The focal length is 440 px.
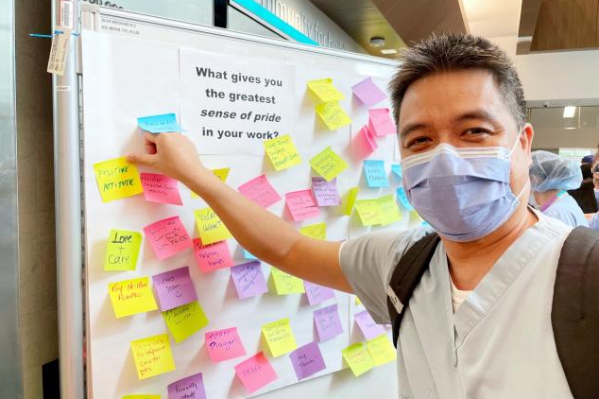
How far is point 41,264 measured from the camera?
1080 millimetres

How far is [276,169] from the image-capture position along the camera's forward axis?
1136 mm

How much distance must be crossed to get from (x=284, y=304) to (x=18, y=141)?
75 centimetres

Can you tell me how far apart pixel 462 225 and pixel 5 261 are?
0.97 meters

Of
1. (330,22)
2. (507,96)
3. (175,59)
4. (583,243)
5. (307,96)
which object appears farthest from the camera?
(330,22)

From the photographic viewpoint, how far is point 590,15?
3.39m

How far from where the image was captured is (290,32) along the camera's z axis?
245 cm

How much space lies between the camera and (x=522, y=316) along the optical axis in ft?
2.33

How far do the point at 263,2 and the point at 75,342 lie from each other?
6.26ft

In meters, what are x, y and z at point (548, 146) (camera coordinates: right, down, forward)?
(3.09, -0.66, 5.48)

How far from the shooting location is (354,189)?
1.31 metres

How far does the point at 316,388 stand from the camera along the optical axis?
1.25 metres

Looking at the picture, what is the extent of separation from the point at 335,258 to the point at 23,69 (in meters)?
0.85

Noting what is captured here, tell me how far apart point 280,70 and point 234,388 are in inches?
31.7

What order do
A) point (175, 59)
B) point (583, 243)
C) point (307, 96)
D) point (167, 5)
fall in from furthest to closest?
point (167, 5)
point (307, 96)
point (175, 59)
point (583, 243)

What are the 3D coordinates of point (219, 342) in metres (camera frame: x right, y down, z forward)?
(-0.19, 0.34, 1.07)

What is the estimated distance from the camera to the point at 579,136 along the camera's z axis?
534 centimetres

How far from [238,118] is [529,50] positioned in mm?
3859

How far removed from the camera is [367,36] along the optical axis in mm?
3561

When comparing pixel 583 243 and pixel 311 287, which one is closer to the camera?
pixel 583 243

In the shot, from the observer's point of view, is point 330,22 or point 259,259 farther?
point 330,22

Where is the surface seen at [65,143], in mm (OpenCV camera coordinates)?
(-456, -110, 867)

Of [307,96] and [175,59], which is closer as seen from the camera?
[175,59]
